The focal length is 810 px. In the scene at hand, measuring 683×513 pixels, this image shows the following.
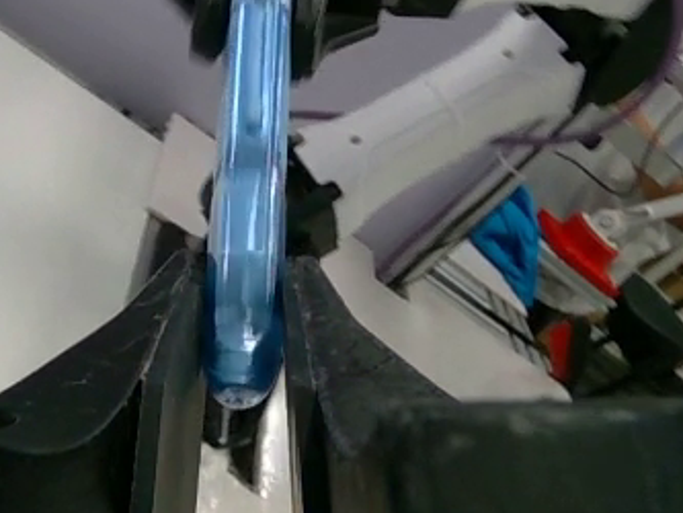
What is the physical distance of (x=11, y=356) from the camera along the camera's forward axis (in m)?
0.439

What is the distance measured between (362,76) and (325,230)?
34.3 cm

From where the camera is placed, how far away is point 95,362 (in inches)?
3.61

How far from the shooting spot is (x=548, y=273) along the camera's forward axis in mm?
1479

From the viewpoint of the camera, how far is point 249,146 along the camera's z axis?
0.453ft

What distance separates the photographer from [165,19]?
29.28 inches

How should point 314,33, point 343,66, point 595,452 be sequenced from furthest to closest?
point 343,66
point 314,33
point 595,452

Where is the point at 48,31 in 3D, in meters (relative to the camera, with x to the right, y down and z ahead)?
(-0.283, -0.216, 0.738)

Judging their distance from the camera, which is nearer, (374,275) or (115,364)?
(115,364)

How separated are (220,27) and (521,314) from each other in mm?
1056

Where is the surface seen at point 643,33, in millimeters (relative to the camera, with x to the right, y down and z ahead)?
(187, -139, 503)

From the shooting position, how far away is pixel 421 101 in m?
0.515

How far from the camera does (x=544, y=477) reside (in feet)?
0.112

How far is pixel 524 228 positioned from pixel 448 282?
0.292 metres

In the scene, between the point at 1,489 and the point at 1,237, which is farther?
the point at 1,237

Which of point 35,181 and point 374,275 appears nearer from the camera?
point 35,181

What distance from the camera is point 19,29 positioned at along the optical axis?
733 mm

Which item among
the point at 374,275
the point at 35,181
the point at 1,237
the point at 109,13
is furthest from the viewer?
the point at 374,275

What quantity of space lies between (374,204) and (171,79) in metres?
0.351

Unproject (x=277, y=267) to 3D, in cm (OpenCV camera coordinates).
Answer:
(-1.0, 0.2, 12.9)

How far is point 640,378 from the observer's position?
2.225 metres

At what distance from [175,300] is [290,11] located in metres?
0.073

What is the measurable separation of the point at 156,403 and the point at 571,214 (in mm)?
1531
